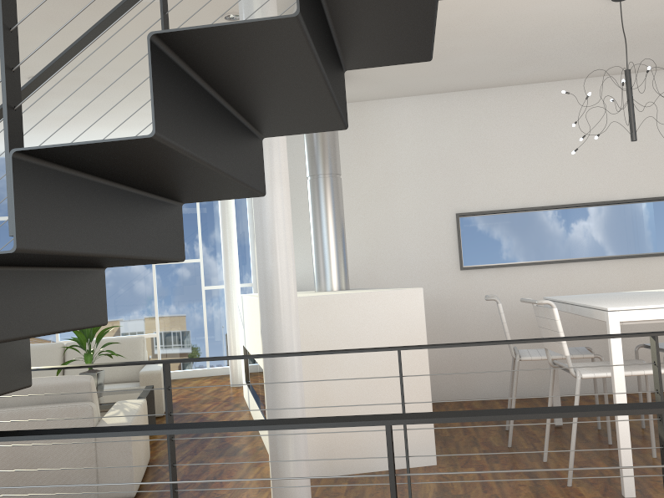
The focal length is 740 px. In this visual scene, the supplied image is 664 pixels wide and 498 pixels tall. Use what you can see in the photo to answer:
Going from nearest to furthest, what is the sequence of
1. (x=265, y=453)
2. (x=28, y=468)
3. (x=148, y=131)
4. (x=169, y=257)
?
(x=169, y=257), (x=28, y=468), (x=265, y=453), (x=148, y=131)

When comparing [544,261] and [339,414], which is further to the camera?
[544,261]

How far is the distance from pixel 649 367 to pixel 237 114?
7.52ft

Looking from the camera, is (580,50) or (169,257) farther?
(580,50)

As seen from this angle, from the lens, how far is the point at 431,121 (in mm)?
5379

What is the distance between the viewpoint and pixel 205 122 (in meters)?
1.49

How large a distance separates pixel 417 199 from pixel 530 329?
3.98 feet

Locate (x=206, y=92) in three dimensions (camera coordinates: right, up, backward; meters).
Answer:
(-0.26, 0.32, -1.51)

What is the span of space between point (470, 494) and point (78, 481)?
1.68 meters

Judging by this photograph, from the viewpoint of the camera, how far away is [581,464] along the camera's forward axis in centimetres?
340

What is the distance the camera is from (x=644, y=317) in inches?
113

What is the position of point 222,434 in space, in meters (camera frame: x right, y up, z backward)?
(-0.68, -1.15, -4.59)

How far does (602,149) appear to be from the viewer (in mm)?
5252

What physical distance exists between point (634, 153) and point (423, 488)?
316cm

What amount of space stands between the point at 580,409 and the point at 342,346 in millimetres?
2484

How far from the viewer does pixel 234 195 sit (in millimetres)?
2016

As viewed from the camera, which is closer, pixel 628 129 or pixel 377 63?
pixel 377 63

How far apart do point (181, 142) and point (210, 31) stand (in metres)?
0.22

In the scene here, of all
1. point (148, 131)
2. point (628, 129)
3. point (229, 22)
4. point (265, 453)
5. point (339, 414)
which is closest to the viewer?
point (229, 22)

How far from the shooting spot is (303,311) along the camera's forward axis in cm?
348

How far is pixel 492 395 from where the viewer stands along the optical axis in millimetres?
5271

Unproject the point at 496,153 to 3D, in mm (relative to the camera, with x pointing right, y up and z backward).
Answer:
(1171, 682, -5326)

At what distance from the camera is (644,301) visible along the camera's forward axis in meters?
3.19
